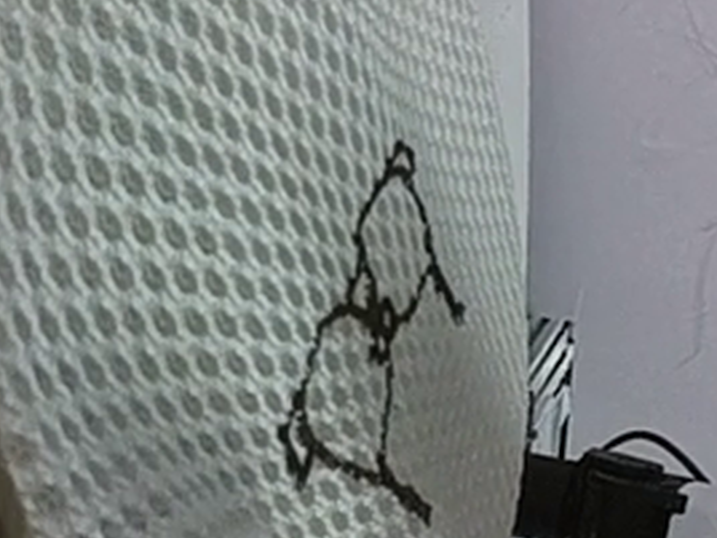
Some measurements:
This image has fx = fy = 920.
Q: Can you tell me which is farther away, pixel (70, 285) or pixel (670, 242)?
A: pixel (670, 242)
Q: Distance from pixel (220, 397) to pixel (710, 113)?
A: 65.5 centimeters
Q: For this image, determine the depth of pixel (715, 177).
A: 68.4 centimeters
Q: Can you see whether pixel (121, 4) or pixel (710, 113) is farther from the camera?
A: pixel (710, 113)
